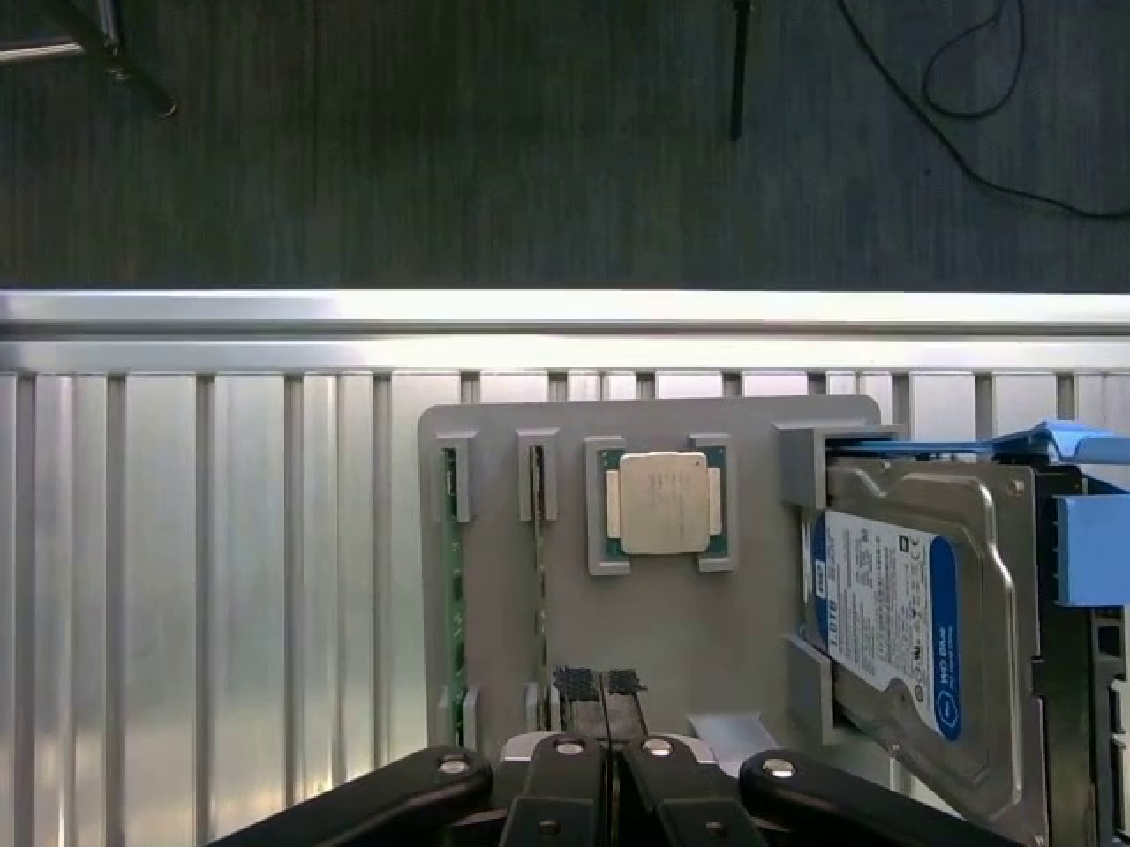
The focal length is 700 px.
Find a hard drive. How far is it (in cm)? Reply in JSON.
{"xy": [920, 551], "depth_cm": 21.2}
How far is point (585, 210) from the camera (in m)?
1.164
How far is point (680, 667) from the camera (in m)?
0.309
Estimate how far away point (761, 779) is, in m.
0.099
